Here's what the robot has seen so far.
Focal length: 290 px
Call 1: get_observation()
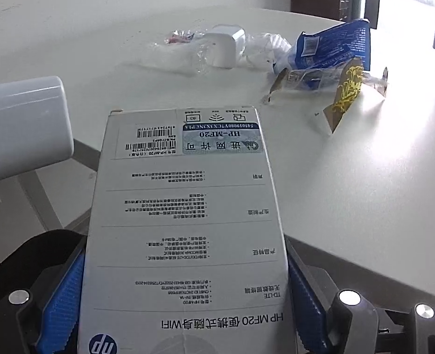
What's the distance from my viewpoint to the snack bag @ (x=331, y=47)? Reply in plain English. Seen from the camera, the snack bag @ (x=331, y=47) lies at a depth of 34.9 centimetres.
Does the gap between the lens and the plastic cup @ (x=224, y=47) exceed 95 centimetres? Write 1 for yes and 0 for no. 0
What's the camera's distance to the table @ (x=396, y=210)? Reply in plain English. By my estimate, the table @ (x=396, y=210) is 18.7 centimetres from the camera.
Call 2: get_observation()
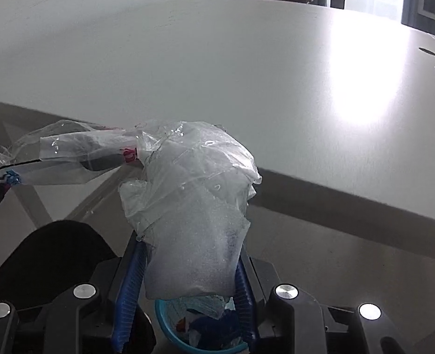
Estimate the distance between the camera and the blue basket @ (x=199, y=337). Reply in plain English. The z-distance from the camera to the blue basket @ (x=199, y=337) is 61.4 centimetres.
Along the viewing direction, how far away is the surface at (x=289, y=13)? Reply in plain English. Seen from the camera, the surface at (x=289, y=13) lies at a depth of 78.7 centimetres.
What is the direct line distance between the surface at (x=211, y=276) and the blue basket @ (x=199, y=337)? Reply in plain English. In the real scene, the surface at (x=211, y=276) and the blue basket @ (x=199, y=337) are separated by 62.9 centimetres, point to point.
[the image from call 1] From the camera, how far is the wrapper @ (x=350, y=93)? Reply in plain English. The wrapper @ (x=350, y=93) sits 25.0 centimetres from the camera.
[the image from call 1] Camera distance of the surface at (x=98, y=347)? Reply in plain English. The surface at (x=98, y=347) has a depth from the camera of 7.5 centimetres.
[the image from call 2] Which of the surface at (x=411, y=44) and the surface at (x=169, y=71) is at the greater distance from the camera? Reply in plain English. Of the surface at (x=411, y=44) and the surface at (x=169, y=71), the one with the larger depth is the surface at (x=411, y=44).
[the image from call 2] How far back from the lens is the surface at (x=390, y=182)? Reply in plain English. From where the picture was taken, the surface at (x=390, y=182) is about 20.0 centimetres away.
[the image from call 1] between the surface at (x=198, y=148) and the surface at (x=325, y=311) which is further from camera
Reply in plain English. Of the surface at (x=198, y=148) and the surface at (x=325, y=311), the one farther from the camera is the surface at (x=198, y=148).
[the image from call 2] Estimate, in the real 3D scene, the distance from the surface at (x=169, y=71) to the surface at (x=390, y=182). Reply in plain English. Between the surface at (x=169, y=71) and the surface at (x=390, y=182), the distance is 30.7 centimetres.
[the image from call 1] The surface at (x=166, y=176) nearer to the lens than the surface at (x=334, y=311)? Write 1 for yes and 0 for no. 0
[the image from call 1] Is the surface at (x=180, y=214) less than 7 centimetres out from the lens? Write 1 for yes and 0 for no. 0
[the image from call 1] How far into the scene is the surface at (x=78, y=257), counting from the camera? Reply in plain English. The camera is separated from the surface at (x=78, y=257) by 8.9 centimetres.
